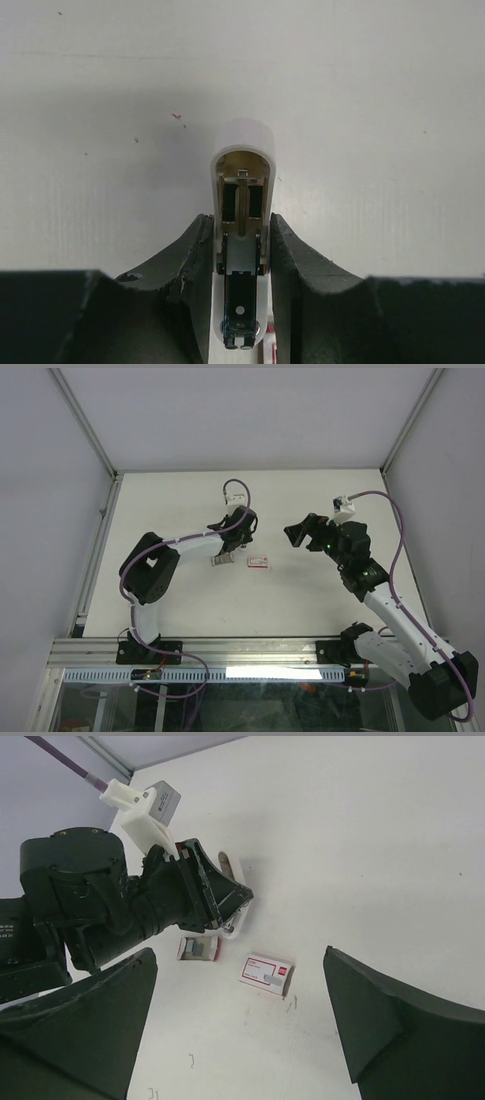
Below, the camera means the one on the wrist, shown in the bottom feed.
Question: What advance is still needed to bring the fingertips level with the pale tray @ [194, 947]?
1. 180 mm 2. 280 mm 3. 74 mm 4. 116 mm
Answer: 1.

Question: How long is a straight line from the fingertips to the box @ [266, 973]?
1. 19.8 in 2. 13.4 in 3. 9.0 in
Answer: 3.

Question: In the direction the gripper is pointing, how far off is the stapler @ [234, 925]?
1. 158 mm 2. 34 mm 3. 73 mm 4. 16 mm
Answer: 1.

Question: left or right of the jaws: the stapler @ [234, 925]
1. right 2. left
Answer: 2.

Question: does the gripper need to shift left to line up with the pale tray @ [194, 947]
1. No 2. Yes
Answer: 2.

